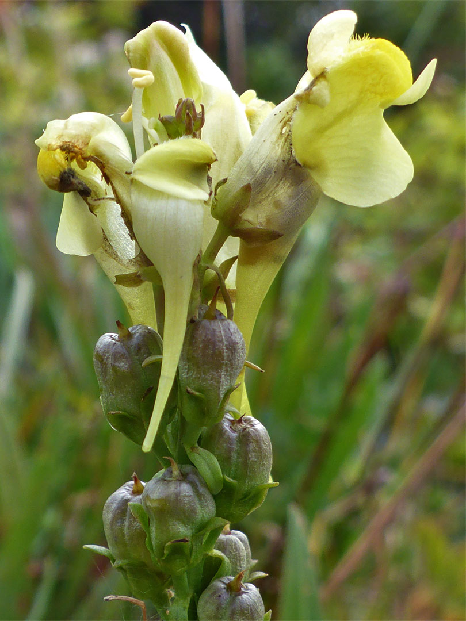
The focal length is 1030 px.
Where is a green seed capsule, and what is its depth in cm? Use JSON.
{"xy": [209, 365], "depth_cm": 7.9}
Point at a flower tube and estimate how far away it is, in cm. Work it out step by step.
Location: (171, 240)
Edges: (148, 448), (176, 140)
Apparent size = √((176 − 148)² + (448 − 140)²) = 309 px
Actual size ≈ 2.3 cm
Depth = focal length × actual size / apparent size = 1030 × 2.3 / 309 = 7.7 cm
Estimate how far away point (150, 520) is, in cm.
8.0
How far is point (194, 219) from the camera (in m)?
0.077
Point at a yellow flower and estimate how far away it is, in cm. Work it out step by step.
Location: (319, 150)
Edges: (232, 398), (385, 41)
Apparent size = √((385 − 232)² + (398 − 41)²) = 388 px
Actual size ≈ 3.1 cm
Depth = focal length × actual size / apparent size = 1030 × 3.1 / 388 = 8.2 cm
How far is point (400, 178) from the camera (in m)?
0.083
